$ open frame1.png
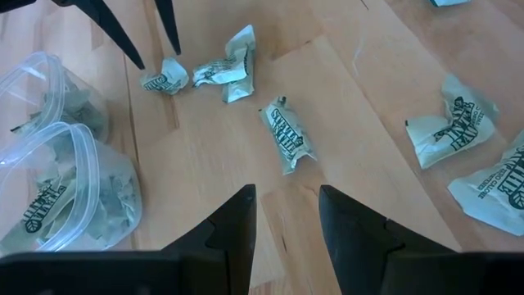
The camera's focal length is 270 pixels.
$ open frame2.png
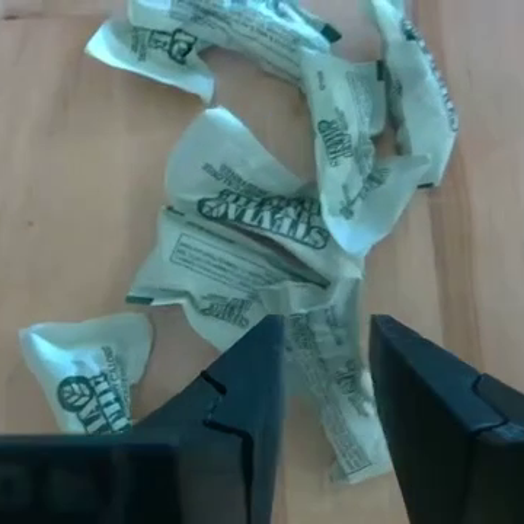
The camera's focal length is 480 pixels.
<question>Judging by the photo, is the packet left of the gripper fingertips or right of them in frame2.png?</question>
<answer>Left</answer>
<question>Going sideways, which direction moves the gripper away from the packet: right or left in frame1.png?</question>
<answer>Left</answer>
